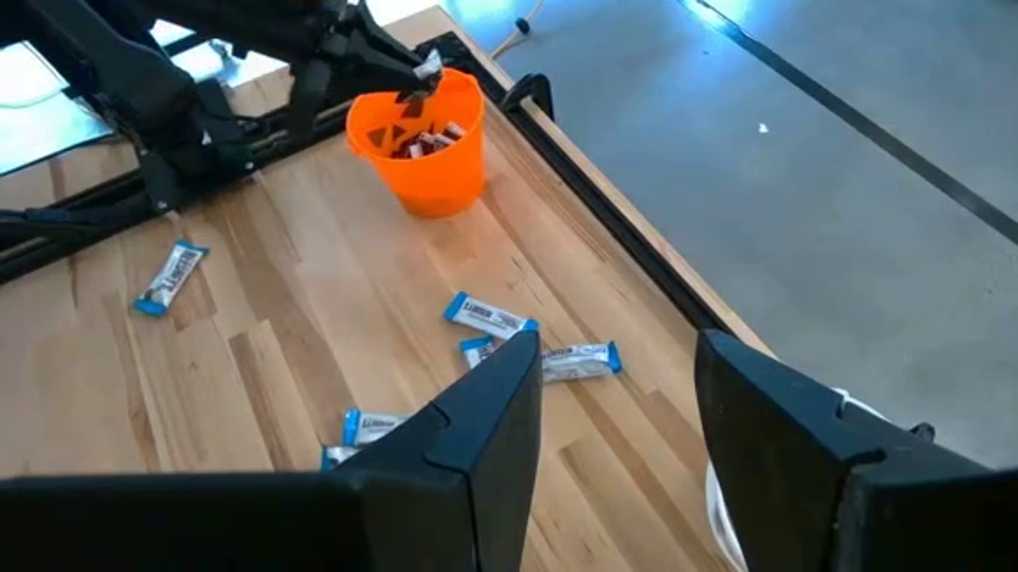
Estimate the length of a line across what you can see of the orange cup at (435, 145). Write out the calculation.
Physical span ≈ 11.6 cm
Endpoints: (375, 164), (482, 131)
Apparent span = √((482 − 375)² + (164 − 131)²) = 112 px
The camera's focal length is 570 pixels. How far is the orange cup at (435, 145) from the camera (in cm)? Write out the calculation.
Distance from the camera = focal length × physical span / apparent span = 570 × 11.6 / 112 = 59.0 cm
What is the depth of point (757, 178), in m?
1.81
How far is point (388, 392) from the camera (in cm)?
55.6
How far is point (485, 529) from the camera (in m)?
0.07
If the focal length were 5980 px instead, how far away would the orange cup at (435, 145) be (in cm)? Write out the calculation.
Distance from the camera = focal length × physical span / apparent span = 5980 × 11.6 / 112 = 619.4 cm
